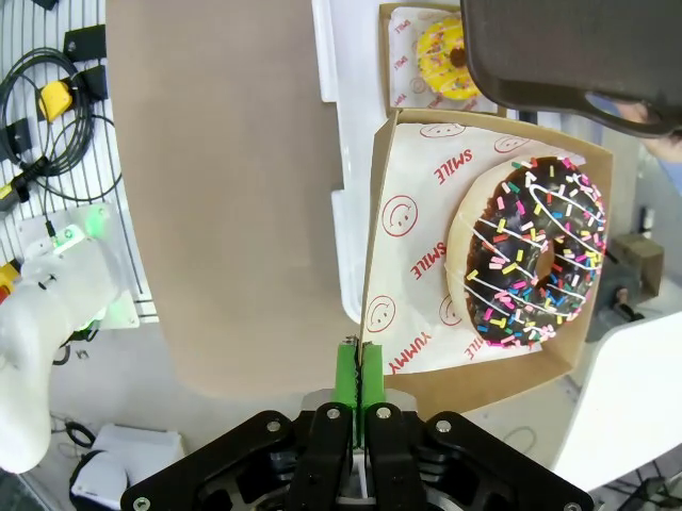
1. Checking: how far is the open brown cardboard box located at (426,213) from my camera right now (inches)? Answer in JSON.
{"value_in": 6.6}
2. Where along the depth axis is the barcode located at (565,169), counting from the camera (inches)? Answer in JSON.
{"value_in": null}
